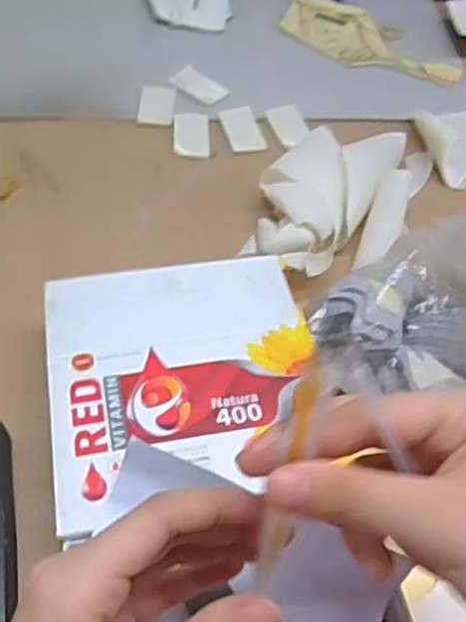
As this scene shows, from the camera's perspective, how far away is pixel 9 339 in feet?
1.471

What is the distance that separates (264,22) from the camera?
0.696 meters

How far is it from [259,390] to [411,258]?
5.21 inches

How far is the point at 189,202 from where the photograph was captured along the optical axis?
0.532 metres

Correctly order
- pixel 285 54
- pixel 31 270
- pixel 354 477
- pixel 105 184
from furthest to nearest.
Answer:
pixel 285 54 > pixel 105 184 > pixel 31 270 > pixel 354 477

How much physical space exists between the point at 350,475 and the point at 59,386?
0.674ft

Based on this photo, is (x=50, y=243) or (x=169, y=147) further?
(x=169, y=147)

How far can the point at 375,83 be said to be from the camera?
2.167ft

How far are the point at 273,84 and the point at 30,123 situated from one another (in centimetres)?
23.5

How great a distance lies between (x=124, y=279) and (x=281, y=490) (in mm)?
239

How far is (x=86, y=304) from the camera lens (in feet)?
1.290

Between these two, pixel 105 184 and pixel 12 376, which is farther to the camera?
pixel 105 184

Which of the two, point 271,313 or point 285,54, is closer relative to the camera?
point 271,313

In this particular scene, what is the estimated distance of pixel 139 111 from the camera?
0.590 meters

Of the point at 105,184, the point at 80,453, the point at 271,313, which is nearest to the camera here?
the point at 80,453

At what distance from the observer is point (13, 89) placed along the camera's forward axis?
60.1 cm

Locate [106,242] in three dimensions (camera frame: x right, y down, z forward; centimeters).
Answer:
(-9.9, -5.3, 50.9)

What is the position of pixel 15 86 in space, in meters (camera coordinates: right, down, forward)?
(-0.199, -0.206, 0.604)

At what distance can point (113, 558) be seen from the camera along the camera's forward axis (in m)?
0.210

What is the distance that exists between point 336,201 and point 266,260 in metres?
0.098

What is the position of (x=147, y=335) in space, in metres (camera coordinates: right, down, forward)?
(-0.050, 0.015, 0.382)

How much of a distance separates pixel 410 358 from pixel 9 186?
0.338 metres

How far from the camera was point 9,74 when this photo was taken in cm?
61.5
